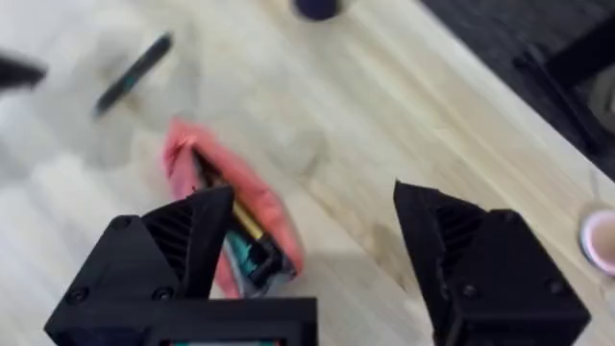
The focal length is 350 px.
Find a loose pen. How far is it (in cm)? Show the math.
Pixel: (135, 71)
Endpoints: (95, 113), (172, 36)
Size in pixels = √((172 - 95)² + (113 - 36)²) = 109 px
Physical size ≈ 14.4 cm
Distance = focal length × physical size / size in pixels = 350 × 14.4 / 109 = 46.2 cm
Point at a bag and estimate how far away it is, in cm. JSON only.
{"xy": [263, 200], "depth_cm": 38.1}
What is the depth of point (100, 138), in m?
0.455
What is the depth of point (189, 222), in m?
0.151
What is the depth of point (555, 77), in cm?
137.8
